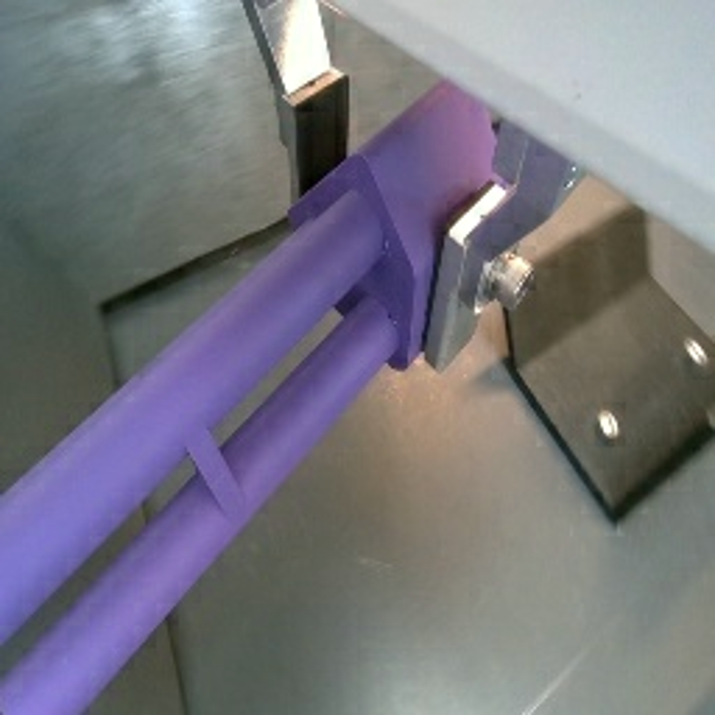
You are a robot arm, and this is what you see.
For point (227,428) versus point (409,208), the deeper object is point (227,428).
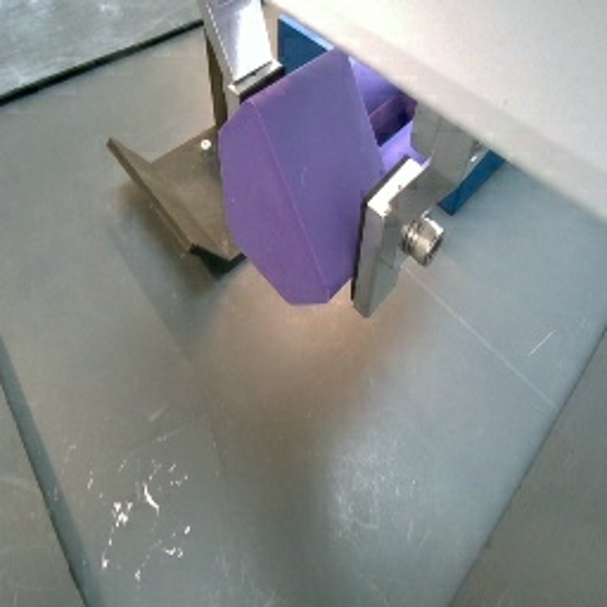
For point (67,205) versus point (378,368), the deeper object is point (67,205).
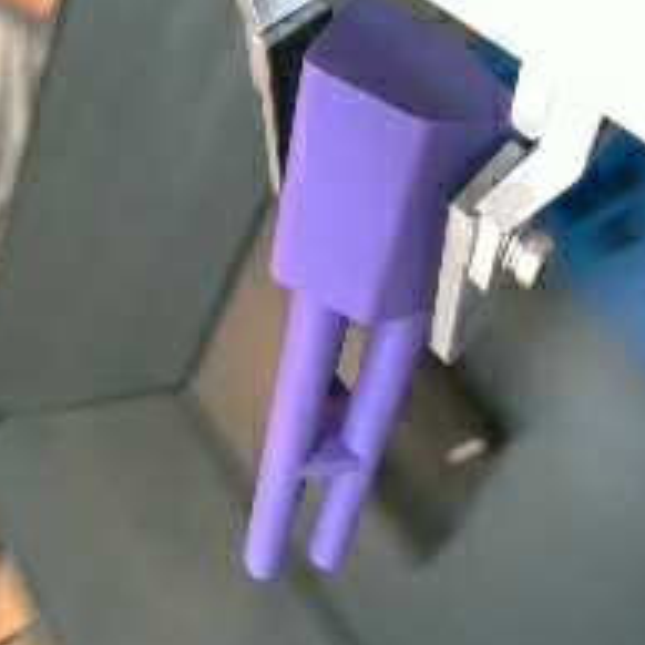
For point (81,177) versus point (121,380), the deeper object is point (121,380).
